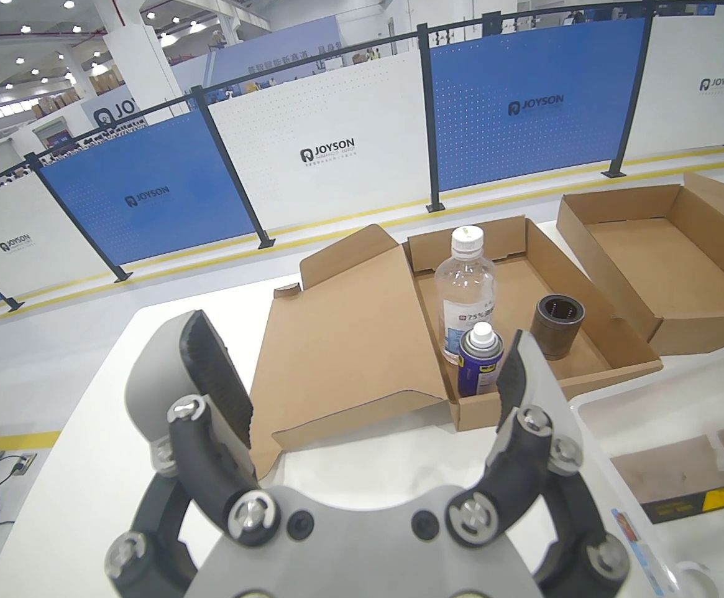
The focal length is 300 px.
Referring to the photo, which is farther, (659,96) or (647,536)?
(659,96)

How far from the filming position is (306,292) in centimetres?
56.3

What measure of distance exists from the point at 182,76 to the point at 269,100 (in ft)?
2.654

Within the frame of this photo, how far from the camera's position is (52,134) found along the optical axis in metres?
2.224

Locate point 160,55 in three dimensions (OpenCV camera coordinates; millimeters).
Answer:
(-1480, -1789, 2121)

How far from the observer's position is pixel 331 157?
2.228 metres

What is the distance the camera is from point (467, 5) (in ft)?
7.334

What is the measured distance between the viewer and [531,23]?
180.1 centimetres

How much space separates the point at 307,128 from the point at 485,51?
1.238 m

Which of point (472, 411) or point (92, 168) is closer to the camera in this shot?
point (472, 411)

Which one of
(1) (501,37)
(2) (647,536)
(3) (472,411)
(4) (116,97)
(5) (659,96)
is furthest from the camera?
(4) (116,97)

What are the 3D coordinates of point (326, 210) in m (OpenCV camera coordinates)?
(-0.292, -0.728, 2.494)

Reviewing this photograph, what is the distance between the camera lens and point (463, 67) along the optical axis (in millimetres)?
1903

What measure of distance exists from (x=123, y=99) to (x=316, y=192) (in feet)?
5.273

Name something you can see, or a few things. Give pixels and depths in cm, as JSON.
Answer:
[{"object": "spray can", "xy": [480, 362], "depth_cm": 29.4}, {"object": "bin", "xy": [598, 403], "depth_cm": 24.0}, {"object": "bench", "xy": [95, 438], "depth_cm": 42.0}, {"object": "black cylinder", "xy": [558, 324], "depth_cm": 33.1}, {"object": "bottle", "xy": [465, 297], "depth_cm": 31.3}]

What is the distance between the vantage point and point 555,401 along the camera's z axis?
0.085 m

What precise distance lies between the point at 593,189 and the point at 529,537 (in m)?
2.656

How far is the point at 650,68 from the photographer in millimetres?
1862
